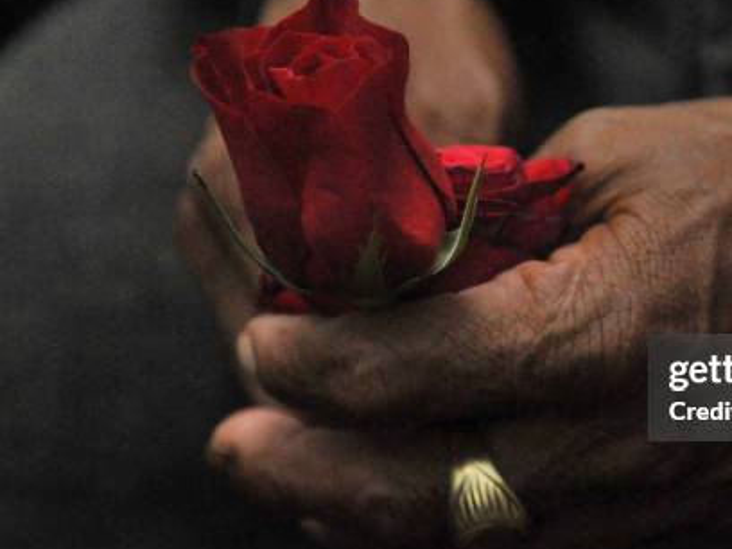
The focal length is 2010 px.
At what distance from the camera does the gold ring appear, in inches? 18.0 in
Work out how far the rose bud at x=329, y=153 is from the camera's viewpoint. Use inches. 15.7 in
How far do you reckon point x=657, y=243 is from the rose bud at x=329, y=153, in inches? 3.9 in
